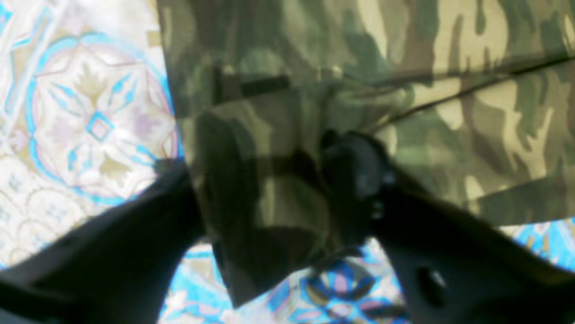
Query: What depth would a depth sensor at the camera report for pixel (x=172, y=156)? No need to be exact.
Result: 5 inches
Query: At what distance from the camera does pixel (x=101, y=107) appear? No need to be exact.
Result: 4 inches
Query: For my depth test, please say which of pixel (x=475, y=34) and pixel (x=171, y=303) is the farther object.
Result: Pixel (x=171, y=303)
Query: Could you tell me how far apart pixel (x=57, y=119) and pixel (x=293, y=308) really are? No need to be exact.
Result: 6 inches
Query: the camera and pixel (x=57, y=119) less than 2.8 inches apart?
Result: No
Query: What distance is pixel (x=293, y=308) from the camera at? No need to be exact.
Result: 6 inches
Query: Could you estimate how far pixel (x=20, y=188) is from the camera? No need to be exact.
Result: 5 inches
